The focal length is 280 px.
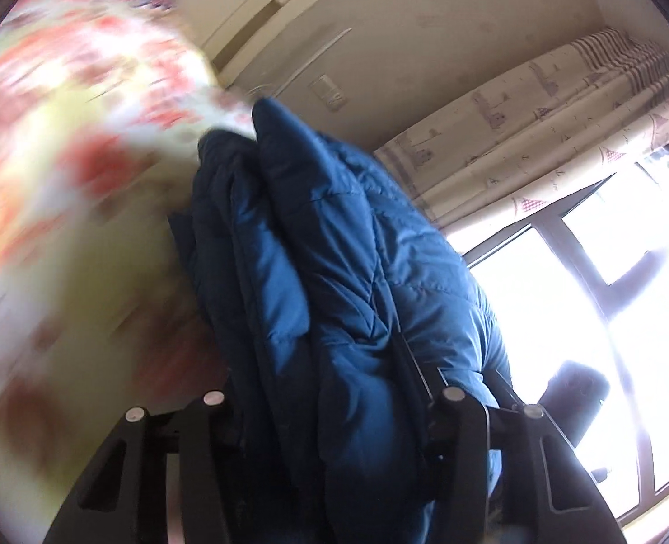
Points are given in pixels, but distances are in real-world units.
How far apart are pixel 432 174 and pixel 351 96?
0.494 metres

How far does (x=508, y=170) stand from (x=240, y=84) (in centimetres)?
102.8

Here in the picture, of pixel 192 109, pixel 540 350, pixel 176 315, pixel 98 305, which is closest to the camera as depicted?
pixel 98 305

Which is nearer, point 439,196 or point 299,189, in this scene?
point 299,189

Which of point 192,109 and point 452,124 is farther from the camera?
point 452,124

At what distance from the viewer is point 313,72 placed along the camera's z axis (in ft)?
3.016

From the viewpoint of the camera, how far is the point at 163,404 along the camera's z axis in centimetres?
12.2

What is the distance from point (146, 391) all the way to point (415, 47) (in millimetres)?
1339

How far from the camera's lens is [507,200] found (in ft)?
2.184

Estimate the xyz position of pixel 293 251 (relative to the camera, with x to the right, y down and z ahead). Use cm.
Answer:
(-1.8, -0.9, 11.9)

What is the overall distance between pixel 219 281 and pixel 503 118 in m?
1.212

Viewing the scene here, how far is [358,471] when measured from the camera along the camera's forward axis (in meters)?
0.071

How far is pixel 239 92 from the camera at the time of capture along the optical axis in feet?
2.761

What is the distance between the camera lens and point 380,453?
0.248ft

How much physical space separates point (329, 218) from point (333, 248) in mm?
13

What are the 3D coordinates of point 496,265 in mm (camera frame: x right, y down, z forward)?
(743, -30, 1123)

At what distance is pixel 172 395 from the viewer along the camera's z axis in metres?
0.129

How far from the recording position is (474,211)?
72.0 centimetres

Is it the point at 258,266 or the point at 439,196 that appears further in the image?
the point at 439,196

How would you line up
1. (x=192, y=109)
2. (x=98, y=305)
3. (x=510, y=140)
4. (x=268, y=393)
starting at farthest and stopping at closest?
(x=510, y=140)
(x=192, y=109)
(x=98, y=305)
(x=268, y=393)

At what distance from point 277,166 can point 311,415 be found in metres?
0.108

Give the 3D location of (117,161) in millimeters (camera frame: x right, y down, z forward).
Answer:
(-180, -92, 165)

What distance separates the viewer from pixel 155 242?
17.1 cm
